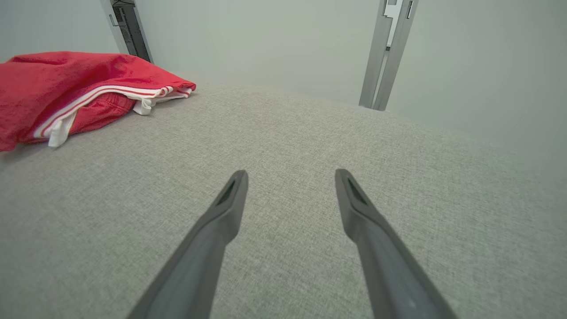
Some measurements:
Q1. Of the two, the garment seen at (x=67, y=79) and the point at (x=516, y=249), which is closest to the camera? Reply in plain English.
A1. The point at (x=516, y=249) is in front.

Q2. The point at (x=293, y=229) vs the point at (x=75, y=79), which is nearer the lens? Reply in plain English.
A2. The point at (x=293, y=229) is closer.

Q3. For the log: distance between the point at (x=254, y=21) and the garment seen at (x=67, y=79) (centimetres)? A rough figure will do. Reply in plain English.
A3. Approximately 57 cm.

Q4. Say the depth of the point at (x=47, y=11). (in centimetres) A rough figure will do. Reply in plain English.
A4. I'd say 57 cm.

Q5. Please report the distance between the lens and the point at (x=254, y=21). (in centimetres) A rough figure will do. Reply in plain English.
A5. Around 68 cm.

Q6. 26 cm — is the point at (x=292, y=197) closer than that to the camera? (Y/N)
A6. Y

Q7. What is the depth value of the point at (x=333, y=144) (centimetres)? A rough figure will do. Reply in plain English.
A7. The camera is 24 cm from the point at (x=333, y=144).

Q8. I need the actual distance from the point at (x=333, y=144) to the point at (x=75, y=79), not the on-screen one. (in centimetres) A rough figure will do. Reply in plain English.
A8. 32 cm

